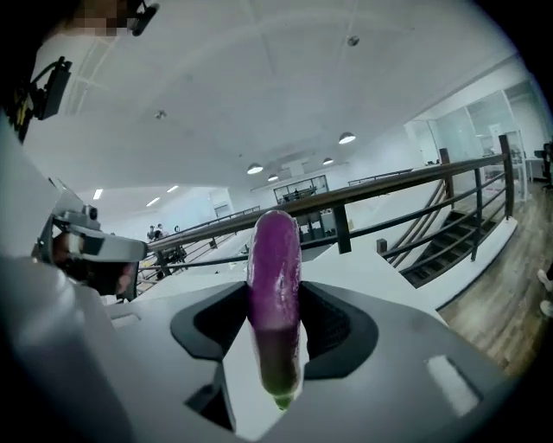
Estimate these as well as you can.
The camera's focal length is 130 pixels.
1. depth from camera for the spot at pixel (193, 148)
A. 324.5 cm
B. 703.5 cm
A.
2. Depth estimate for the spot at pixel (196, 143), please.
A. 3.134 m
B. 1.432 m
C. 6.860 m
A.
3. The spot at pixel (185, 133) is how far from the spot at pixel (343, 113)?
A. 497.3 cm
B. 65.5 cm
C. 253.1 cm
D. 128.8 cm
A.
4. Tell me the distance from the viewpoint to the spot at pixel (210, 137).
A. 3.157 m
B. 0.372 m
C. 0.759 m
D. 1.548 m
A.
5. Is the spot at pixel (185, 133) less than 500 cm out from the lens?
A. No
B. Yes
B.
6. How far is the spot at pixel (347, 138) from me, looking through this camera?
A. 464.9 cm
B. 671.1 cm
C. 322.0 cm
C.
